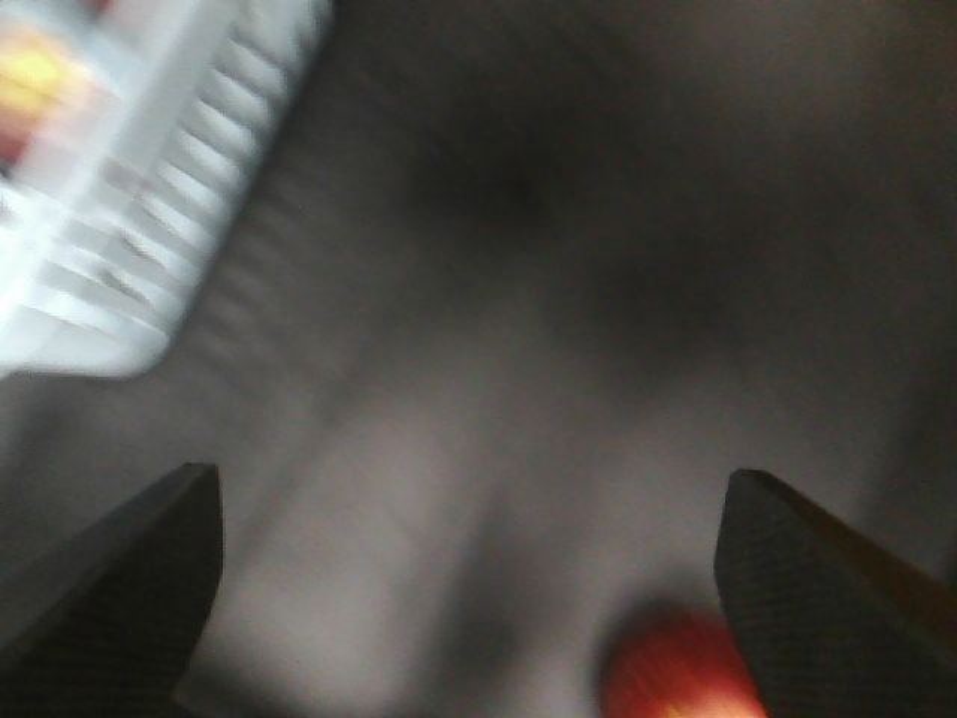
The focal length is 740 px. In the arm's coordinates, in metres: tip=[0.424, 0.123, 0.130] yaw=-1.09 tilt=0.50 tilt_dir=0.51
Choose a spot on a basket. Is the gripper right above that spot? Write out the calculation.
Basket: pixel (105, 195)
Spot straight below the gripper: (473, 462)
Gap right in the image ≈ -0.116 m
Gap up in the image ≈ 0.084 m
Image right, in the arm's axes = (cos(yaw), sin(yaw)) = (cos(-1.09), sin(-1.09)) = (0.462, -0.887)
Image up, in the arm's axes = (-sin(yaw), cos(yaw)) = (0.887, 0.462)
Move = gap right × image right + gap up × image up = -0.116 × (0.462, -0.887) + 0.084 × (0.887, 0.462) = (0.021, 0.142) m
New position = tip + move = (0.424, 0.123) + (0.021, 0.142) = (0.445, 0.265) m
Length of the move = √(0.021² + 0.142²) = 0.144 m
Lined up (within 0.02 m)? 0.144 ≥ 0.02, so no
